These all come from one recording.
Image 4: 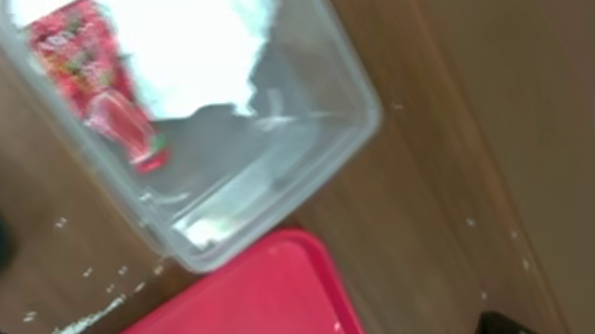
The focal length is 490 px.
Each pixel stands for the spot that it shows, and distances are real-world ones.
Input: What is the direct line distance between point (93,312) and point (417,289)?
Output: 344 mm
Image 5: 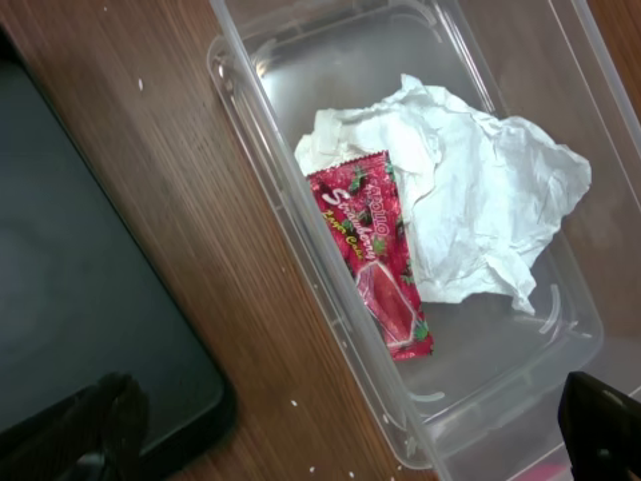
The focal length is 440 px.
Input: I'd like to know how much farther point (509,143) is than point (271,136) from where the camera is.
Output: 104 mm
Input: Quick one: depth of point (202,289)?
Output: 288 mm
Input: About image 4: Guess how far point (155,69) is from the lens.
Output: 366 mm
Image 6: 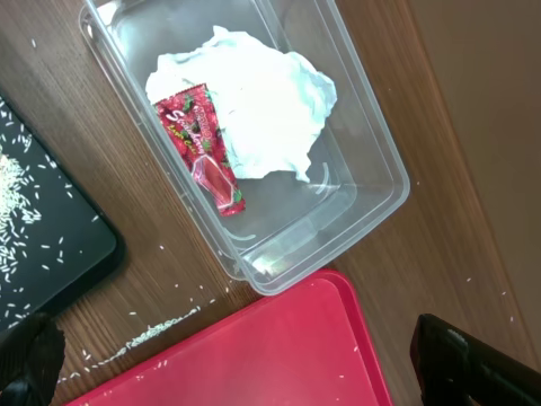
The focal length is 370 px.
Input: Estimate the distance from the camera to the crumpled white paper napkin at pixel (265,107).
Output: 393 mm
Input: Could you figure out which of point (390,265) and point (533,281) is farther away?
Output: Point (533,281)
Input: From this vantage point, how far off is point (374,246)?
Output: 491 mm
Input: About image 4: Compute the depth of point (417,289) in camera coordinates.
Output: 554 mm
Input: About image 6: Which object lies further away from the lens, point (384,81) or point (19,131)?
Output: Point (384,81)
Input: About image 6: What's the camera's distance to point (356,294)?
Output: 485 mm
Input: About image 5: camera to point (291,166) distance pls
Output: 193 mm
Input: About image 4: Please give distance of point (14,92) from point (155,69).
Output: 105 mm
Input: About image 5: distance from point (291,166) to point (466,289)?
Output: 171 mm
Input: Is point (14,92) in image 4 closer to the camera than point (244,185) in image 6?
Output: Yes
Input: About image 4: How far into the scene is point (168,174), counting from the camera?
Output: 397 mm
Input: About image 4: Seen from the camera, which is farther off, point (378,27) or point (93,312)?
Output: Point (378,27)
